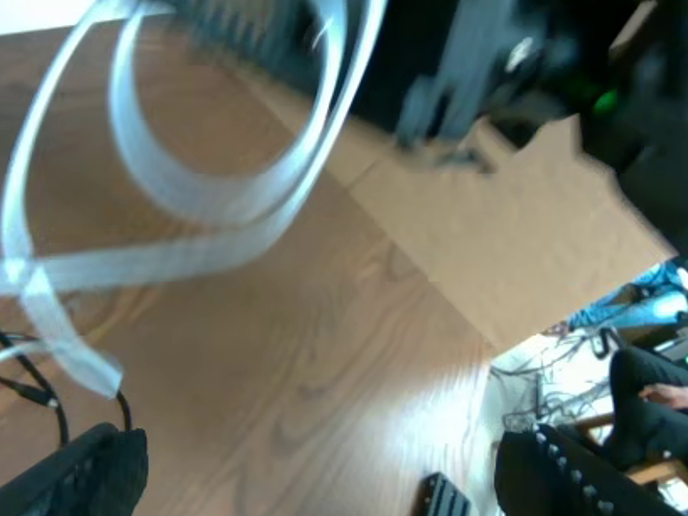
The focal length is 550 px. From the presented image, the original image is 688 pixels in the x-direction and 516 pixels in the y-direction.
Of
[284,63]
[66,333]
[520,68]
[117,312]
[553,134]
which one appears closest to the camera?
[284,63]

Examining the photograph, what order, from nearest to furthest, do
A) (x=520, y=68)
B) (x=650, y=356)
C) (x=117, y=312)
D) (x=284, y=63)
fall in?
1. (x=284, y=63)
2. (x=520, y=68)
3. (x=117, y=312)
4. (x=650, y=356)

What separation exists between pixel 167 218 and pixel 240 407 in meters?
0.238

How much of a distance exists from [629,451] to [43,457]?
6.101 ft

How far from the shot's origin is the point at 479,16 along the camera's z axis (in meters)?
0.160

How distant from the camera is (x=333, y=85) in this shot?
0.541ft

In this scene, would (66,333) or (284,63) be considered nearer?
(284,63)

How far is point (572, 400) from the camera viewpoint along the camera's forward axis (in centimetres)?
275.9

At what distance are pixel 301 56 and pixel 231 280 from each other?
20.21 inches

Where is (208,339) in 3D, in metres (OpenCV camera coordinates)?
(-0.146, 0.088, 0.583)

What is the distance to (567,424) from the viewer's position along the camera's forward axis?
2394mm

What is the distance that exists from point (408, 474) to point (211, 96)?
0.613m

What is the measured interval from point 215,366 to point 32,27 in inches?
18.62

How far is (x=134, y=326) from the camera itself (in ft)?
1.738

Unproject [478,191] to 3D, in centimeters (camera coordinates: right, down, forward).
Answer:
(21.2, -10.6, 88.2)

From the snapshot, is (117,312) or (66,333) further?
(117,312)

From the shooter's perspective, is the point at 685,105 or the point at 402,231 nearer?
the point at 685,105

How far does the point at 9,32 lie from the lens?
0.627 metres

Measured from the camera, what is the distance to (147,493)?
0.452m

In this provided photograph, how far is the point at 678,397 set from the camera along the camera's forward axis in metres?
1.728

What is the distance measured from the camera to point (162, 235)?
2.034ft

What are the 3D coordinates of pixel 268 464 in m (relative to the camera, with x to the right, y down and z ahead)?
(-0.076, 0.208, 0.548)

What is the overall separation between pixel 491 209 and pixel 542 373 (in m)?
2.481
